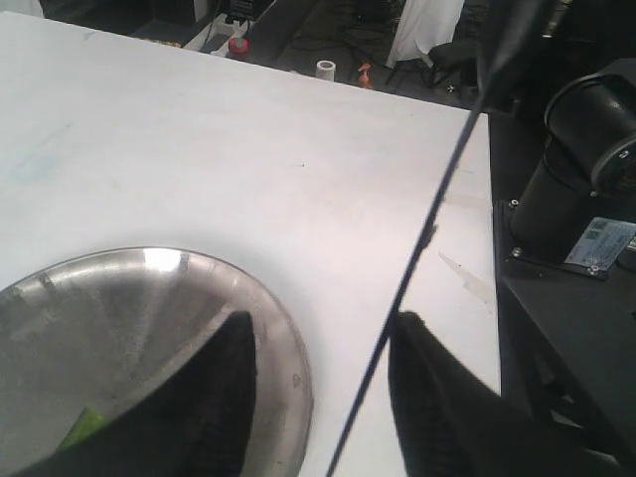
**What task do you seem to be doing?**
I seem to be reaching toward a green object, perhaps to pick it up or having just put it down.

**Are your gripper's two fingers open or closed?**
Open

**I'd like the distance from the camera to the plate at x=149, y=289. Give it in millimeters. Roughly is fine.**
Estimated at 404 millimetres.

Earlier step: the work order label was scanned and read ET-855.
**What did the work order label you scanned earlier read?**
ET-855

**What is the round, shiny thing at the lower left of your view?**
A metal plate or shallow bowl

